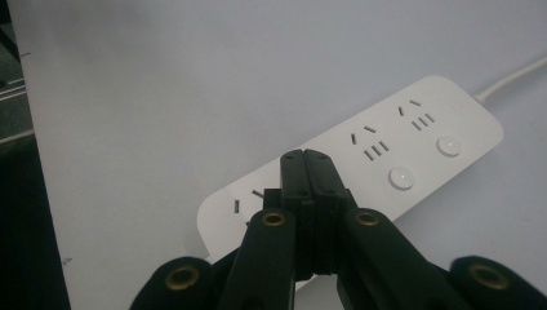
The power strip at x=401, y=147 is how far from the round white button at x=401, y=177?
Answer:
About 2 cm.
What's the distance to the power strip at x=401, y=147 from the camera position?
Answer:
About 18 cm.
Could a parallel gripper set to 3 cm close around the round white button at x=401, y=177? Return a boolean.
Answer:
True
